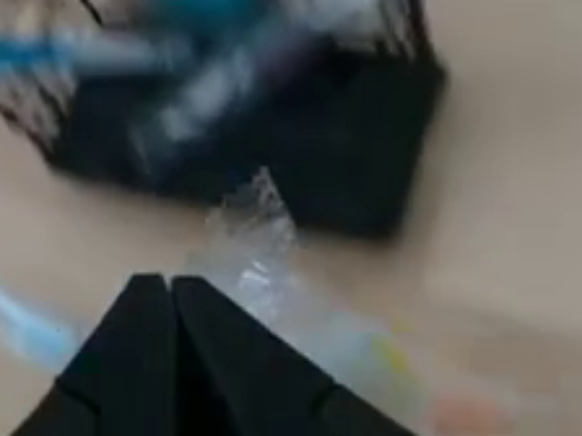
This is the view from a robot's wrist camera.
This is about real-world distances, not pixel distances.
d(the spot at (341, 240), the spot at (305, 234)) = 0.6 inches
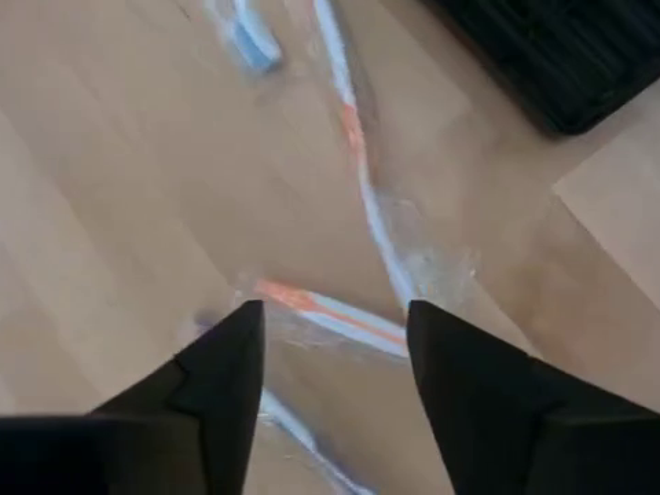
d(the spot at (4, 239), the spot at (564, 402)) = 10.8 inches
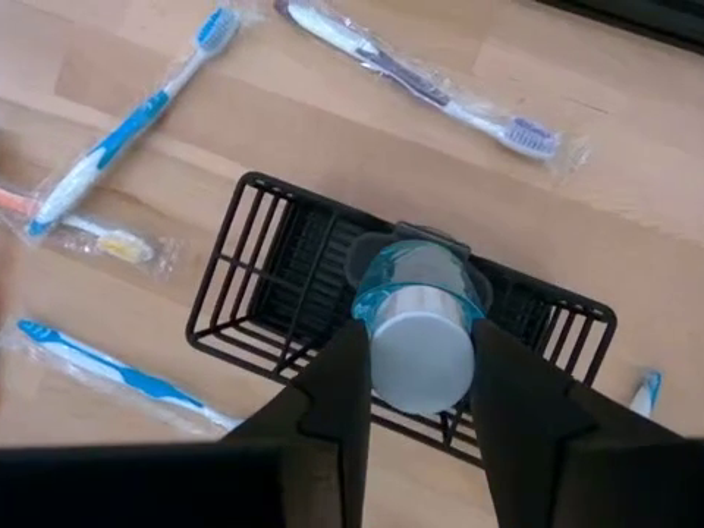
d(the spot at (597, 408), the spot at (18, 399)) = 14.2 inches
